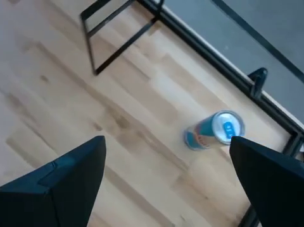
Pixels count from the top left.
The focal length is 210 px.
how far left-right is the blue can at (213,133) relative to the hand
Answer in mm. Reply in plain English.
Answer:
Centering the tool tip on the blue can at (213,133) calls for a sideways translation of 76 mm right.
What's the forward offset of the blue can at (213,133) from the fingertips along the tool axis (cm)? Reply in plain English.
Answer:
Only counting the approach direction, the blue can at (213,133) is forward of the fingertip plane by 17.8 cm.
